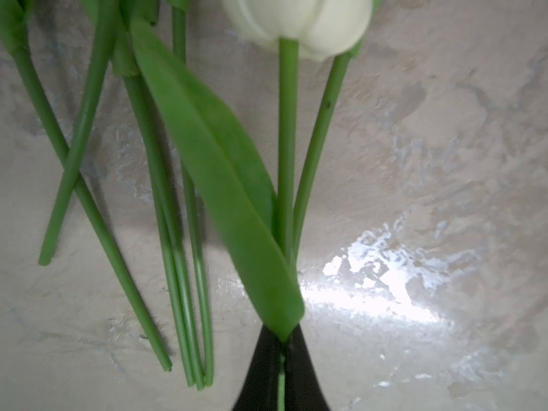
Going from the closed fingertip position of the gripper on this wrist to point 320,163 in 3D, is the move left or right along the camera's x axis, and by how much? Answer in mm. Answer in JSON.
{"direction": "right", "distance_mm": 20}

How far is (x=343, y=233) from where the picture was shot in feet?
0.374

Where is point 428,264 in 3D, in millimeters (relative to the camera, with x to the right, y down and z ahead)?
(79, 28, 116)

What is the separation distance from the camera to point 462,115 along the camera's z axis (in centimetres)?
9.7

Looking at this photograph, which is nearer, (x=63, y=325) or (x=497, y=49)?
(x=497, y=49)

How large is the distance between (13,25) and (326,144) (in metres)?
0.124

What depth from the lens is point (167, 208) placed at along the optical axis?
0.109 metres

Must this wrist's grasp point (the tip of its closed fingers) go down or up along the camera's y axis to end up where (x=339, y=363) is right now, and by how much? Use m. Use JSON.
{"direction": "down", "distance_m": 0.038}

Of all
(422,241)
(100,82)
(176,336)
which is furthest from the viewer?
(176,336)

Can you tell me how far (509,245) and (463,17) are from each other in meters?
0.100

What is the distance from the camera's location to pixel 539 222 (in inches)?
4.22

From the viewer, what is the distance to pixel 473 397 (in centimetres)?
13.7

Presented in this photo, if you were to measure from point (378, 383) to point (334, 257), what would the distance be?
0.271 feet

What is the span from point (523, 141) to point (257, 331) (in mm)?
155

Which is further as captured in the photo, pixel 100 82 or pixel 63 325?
pixel 63 325

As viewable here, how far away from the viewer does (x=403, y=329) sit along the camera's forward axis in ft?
0.417

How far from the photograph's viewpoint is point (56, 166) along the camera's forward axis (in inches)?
4.45

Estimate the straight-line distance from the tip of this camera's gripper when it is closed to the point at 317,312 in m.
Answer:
0.039

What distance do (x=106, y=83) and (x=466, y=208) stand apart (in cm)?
17.3

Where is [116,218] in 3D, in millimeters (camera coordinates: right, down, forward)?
(-79, 6, 118)

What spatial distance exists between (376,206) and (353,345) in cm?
7.7

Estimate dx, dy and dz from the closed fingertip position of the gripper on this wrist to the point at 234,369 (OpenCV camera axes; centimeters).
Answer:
(-2.5, 4.2, 4.4)

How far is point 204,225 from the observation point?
0.381ft

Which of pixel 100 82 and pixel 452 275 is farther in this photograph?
pixel 452 275

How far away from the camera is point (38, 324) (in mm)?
139

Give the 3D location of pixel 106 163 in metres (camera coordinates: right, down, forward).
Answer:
(-0.080, -0.019, 0.111)

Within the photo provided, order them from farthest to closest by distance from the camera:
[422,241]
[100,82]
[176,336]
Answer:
[176,336]
[422,241]
[100,82]
